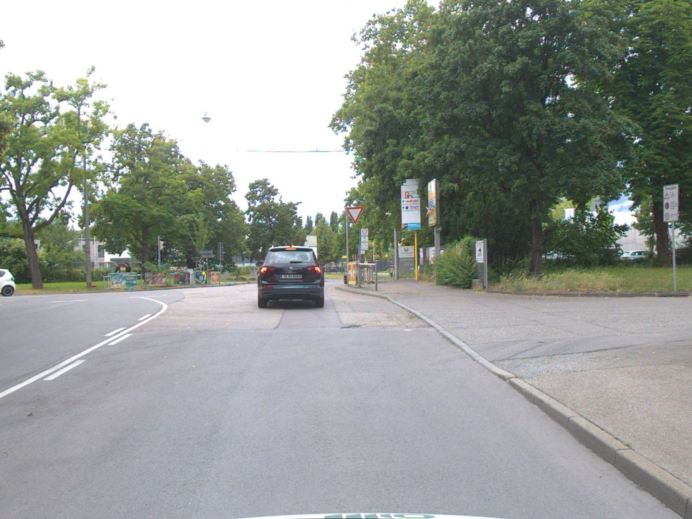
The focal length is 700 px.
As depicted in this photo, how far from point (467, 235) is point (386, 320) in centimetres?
1269

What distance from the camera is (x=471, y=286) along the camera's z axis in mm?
24164

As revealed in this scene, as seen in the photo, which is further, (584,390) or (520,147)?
(520,147)

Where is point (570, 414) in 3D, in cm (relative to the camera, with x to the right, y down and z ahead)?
(200, 131, 622)

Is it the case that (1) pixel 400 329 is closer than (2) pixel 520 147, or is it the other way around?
(1) pixel 400 329

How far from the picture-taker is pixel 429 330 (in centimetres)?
1307

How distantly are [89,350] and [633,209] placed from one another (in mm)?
34113

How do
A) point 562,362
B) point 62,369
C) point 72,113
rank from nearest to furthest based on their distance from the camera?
point 562,362 < point 62,369 < point 72,113

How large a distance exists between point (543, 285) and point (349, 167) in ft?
86.3

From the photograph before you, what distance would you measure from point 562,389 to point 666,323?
5.83 meters

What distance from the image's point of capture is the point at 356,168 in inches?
1822

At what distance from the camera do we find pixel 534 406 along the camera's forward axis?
6.96 meters

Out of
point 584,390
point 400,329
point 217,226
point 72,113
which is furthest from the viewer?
point 217,226

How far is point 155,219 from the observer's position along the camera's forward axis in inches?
2071

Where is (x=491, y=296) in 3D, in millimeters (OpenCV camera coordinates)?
(4273, 1031, 20597)

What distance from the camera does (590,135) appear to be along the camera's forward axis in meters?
21.2

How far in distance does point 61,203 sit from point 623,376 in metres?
43.7

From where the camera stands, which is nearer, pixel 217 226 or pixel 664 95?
pixel 664 95

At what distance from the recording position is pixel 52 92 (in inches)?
1744

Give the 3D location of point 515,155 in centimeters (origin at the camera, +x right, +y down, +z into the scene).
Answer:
(535, -313, 2197)

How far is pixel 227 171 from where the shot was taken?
75332mm

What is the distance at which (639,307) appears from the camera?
1549cm

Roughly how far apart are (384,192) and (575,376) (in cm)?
3368
